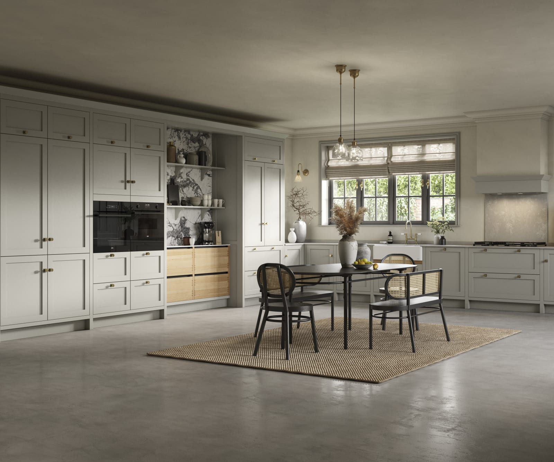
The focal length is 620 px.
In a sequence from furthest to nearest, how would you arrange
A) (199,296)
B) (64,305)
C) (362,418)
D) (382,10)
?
(199,296) → (64,305) → (382,10) → (362,418)

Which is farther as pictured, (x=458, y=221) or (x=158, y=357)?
(x=458, y=221)

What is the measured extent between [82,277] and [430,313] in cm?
432

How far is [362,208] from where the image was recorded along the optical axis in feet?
20.4

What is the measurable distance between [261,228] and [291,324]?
356 centimetres

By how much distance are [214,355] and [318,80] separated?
10.1 feet

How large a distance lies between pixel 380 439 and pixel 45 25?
12.5 ft

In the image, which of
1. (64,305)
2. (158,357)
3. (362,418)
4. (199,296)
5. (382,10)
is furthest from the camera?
(199,296)

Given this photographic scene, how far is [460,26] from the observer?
4.70 metres

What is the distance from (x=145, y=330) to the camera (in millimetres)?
6664

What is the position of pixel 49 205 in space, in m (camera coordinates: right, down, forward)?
(-2.32, -0.26, 6.29)

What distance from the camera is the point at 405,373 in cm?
457

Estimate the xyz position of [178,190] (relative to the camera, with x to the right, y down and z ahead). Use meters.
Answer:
(-1.30, -0.53, 8.16)

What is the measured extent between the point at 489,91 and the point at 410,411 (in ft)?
15.2

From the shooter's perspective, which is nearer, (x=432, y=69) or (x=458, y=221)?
(x=432, y=69)

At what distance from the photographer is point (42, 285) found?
20.4ft

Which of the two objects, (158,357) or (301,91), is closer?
(158,357)

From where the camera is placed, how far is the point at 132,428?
333 centimetres

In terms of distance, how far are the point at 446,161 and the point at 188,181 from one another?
12.3 feet

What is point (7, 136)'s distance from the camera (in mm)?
5953

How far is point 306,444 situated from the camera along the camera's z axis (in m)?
3.06

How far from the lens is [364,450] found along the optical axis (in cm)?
298

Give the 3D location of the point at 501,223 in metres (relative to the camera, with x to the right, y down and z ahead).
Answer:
(3.08, -0.11, 8.47)
